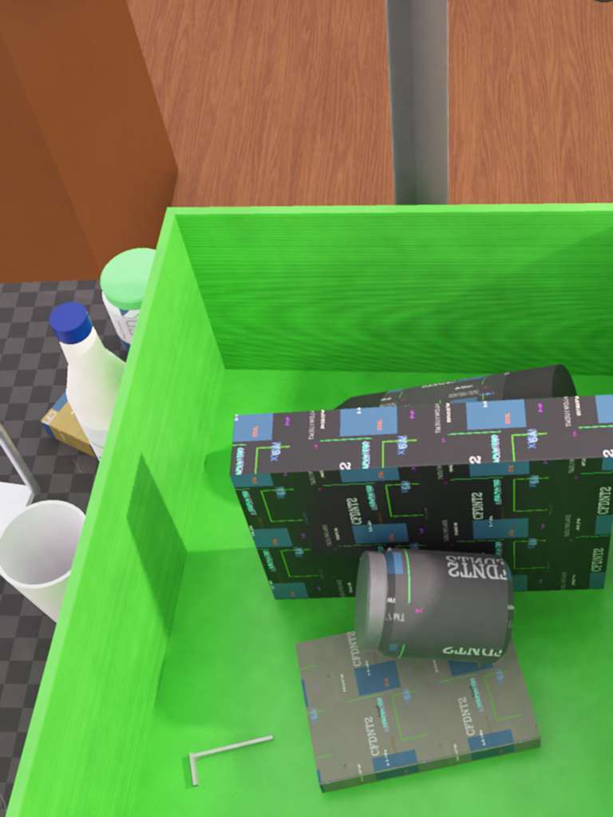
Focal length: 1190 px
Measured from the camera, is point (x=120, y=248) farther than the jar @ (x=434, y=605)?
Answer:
Yes
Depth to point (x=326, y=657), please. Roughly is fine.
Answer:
963mm
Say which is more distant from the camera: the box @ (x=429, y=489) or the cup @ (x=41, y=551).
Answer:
The cup
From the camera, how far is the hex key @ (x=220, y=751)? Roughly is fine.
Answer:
948mm
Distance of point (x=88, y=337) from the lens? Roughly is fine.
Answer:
946mm
